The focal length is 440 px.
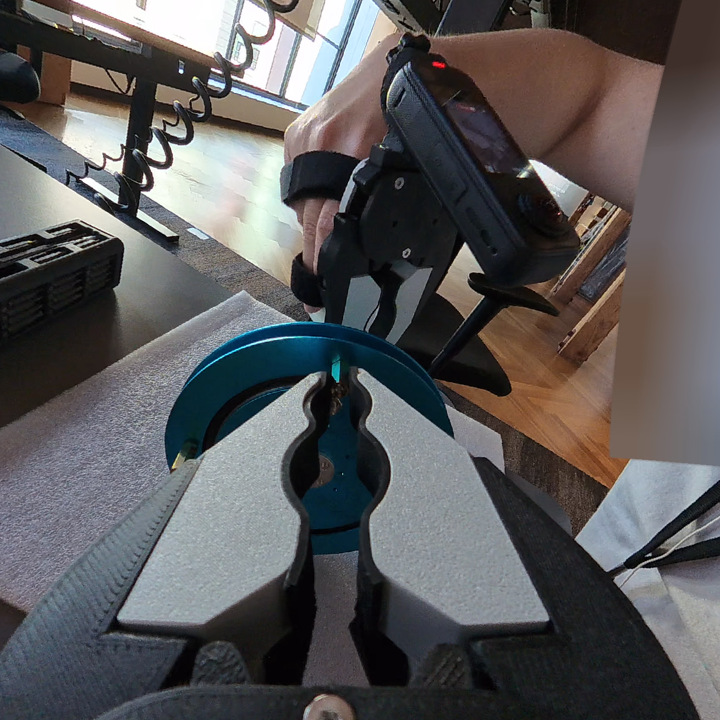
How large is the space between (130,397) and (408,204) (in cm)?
18.9

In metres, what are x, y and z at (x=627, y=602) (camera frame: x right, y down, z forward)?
(0.041, 0.037, 0.065)

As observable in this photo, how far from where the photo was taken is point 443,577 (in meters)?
0.067

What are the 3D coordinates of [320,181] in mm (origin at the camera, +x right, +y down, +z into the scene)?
(-22, -98, 264)

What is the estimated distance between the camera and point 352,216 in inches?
9.42

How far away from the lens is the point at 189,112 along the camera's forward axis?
646 millimetres

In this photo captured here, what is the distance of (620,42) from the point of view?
2.836ft

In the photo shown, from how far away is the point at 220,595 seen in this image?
6.3 centimetres

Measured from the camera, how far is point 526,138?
34.4 centimetres

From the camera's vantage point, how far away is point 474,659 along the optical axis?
0.186 feet

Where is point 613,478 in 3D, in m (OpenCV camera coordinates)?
(1.257, 0.605, 2.191)

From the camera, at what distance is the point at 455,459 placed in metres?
0.094

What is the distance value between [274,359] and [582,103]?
0.312 m

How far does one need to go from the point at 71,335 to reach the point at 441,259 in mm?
239

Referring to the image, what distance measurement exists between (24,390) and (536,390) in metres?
2.765

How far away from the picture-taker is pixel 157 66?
167.7 cm
